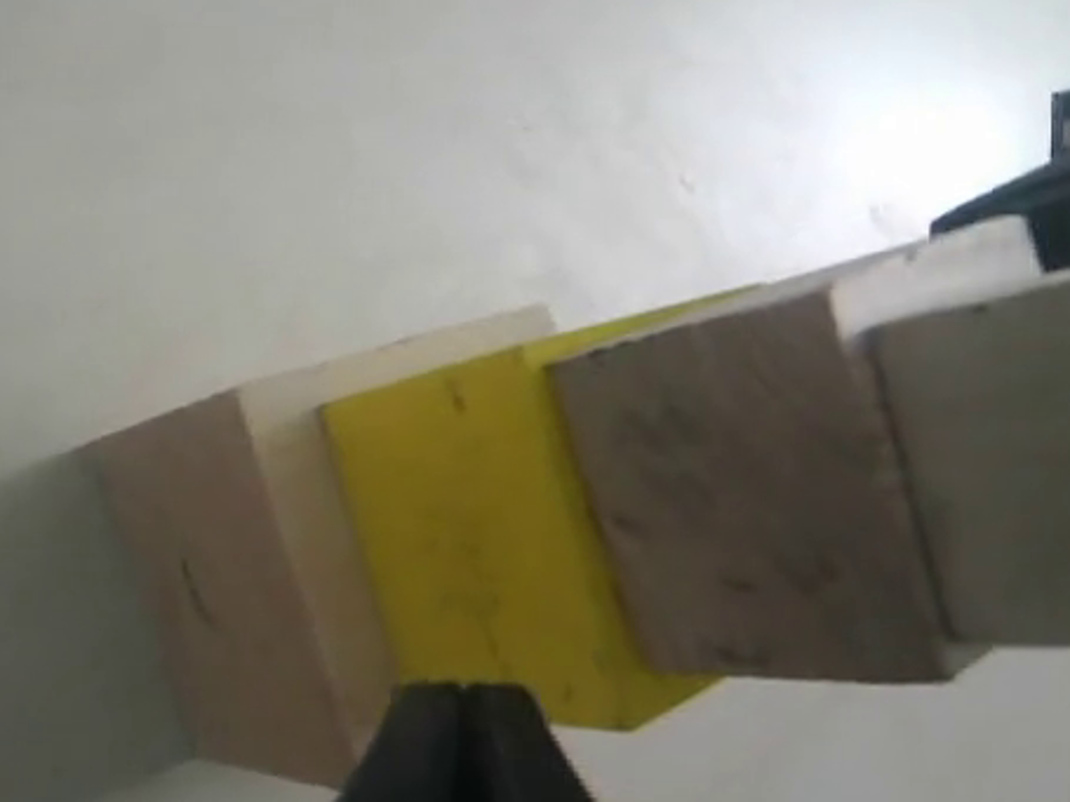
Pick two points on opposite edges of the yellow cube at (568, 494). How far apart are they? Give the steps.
Physical size ≈ 5.9 cm
Opposite edges: (531, 343), (627, 729)
Size in the image = √((627 - 531)² + (729 - 343)²) = 398 px
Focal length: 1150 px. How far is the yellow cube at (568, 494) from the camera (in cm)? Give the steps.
Depth = focal length × physical size / size in the image = 1150 × 5.9 / 398 = 17.0 cm
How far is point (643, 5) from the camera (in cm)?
40.2
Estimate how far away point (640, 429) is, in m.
0.156
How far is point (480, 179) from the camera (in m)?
0.350
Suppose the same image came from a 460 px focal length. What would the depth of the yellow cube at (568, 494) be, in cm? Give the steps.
Depth = focal length × physical size / size in the image = 460 × 5.9 / 398 = 6.8 cm
